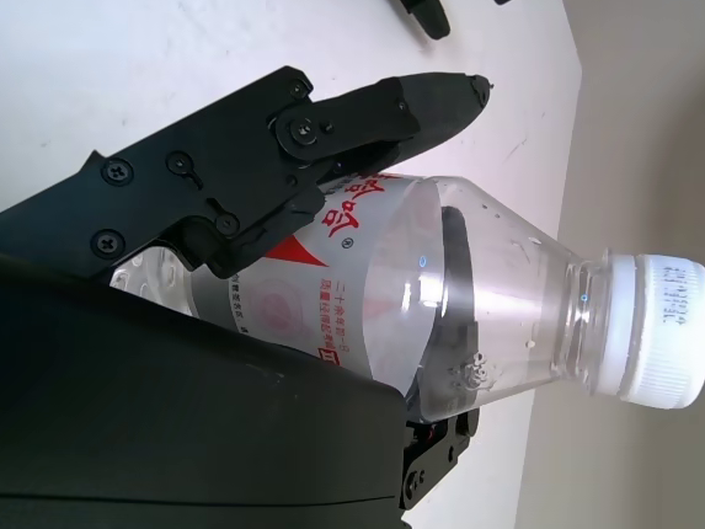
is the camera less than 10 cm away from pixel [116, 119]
no
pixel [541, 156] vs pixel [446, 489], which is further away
pixel [541, 156]
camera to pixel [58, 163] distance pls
approximately 18.5 cm
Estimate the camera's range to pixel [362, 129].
approximately 9.1 cm
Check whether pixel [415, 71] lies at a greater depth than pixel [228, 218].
yes
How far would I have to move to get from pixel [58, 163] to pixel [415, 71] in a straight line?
approximately 29.9 cm
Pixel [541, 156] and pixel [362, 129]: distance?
approximately 68.2 cm
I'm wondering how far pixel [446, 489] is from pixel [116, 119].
approximately 40.4 cm
